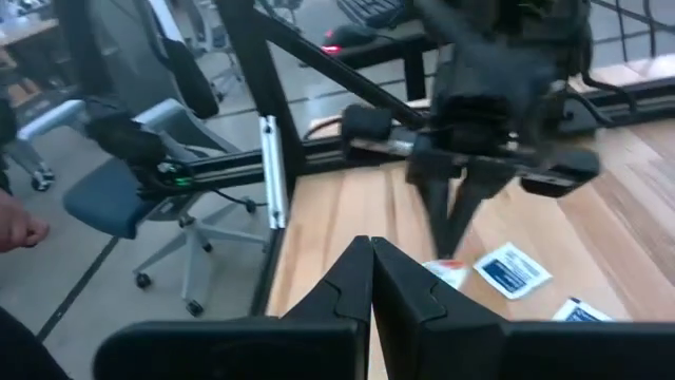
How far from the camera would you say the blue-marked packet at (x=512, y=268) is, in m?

It's roughly 0.326 metres from the lens.

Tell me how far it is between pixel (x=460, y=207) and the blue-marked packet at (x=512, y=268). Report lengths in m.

0.134 metres or so.

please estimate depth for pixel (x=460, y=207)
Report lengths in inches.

9.4 inches from the camera.

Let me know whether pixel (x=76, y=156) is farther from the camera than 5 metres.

no

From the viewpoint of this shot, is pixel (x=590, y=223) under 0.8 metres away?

yes

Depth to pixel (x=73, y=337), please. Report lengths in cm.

The camera is 149.9 centimetres from pixel (x=73, y=337).

